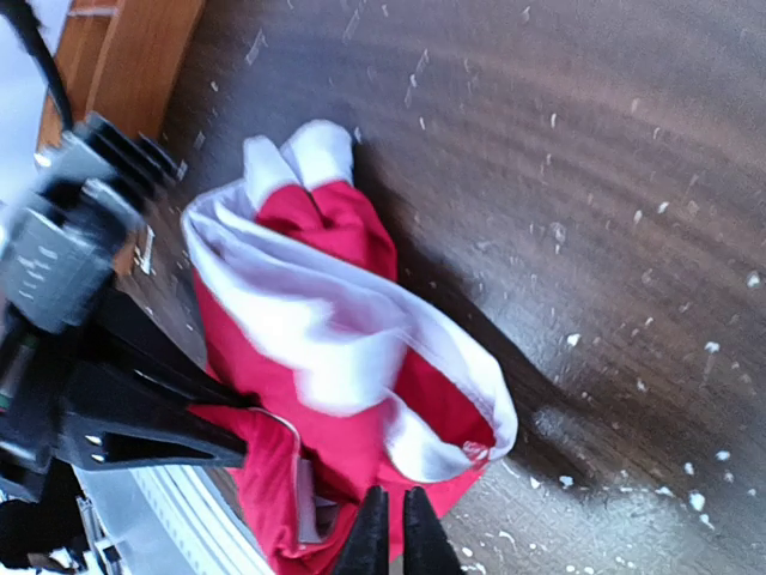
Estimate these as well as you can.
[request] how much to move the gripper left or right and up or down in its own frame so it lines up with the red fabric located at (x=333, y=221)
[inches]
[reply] left: 0.7 inches and up: 2.2 inches
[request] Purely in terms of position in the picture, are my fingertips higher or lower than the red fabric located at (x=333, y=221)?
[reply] lower
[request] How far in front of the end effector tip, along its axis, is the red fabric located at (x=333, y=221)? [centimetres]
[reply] ~5.8 centimetres
